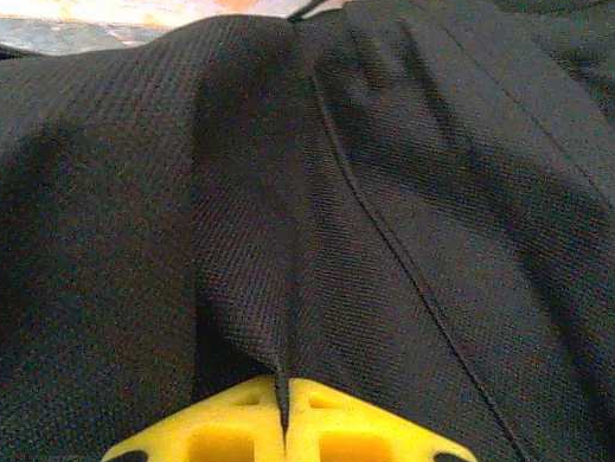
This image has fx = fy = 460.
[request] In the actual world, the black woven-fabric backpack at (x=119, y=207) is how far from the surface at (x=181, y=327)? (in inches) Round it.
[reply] 1 inch
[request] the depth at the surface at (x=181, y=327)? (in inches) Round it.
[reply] 3 inches
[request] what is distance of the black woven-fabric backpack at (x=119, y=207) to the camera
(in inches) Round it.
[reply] 3 inches
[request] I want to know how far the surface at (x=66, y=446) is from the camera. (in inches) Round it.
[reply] 3 inches
